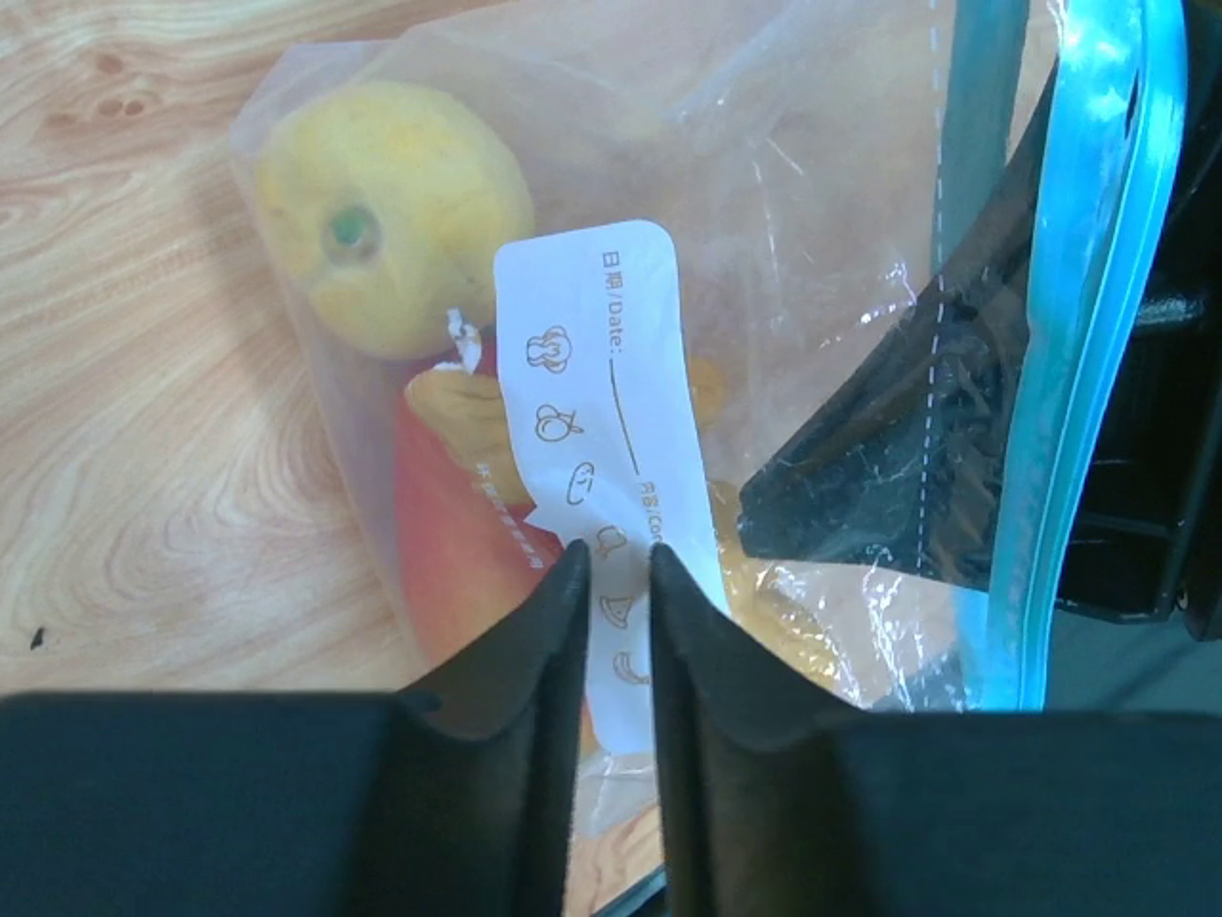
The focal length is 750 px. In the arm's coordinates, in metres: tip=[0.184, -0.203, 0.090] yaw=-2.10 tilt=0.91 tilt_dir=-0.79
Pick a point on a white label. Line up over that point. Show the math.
White label: pixel (592, 371)
Going straight down, the gripper lands at: (618, 566)
Error right in the picture ≈ -0.009 m
Error up in the picture ≈ 0.037 m
Picture right, in the arm's axes = (cos(yaw), sin(yaw)) = (cos(-2.10), sin(-2.10)) = (-0.505, -0.863)
Picture up, in the arm's axes = (-sin(yaw), cos(yaw)) = (0.863, -0.505)
Move = error right × picture right + error up × picture up = -0.009 × (-0.505, -0.863) + 0.037 × (0.863, -0.505) = (0.036, -0.011) m
Goal = tip + move = (0.184, -0.203) + (0.036, -0.011) = (0.220, -0.214) m
Length of the move = √(0.036² + (-0.011)²) = 0.038 m
Lined up before moving (within 0.02 m)? 0.038 ≥ 0.02, so no
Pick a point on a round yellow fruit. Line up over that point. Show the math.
Round yellow fruit: pixel (392, 195)
Going straight down, the gripper lands at: (618, 566)
Error right in the picture ≈ -0.044 m
Error up in the picture ≈ 0.083 m
Picture right, in the arm's axes = (cos(yaw), sin(yaw)) = (cos(-2.10), sin(-2.10)) = (-0.505, -0.863)
Picture up, in the arm's axes = (-sin(yaw), cos(yaw)) = (0.863, -0.505)
Move = error right × picture right + error up × picture up = -0.044 × (-0.505, -0.863) + 0.083 × (0.863, -0.505) = (0.094, -0.004) m
Goal = tip + move = (0.184, -0.203) + (0.094, -0.004) = (0.278, -0.207) m
Length of the move = √(0.094² + (-0.004)²) = 0.094 m
Lined up before moving (within 0.02 m)? 0.094 ≥ 0.02, so no
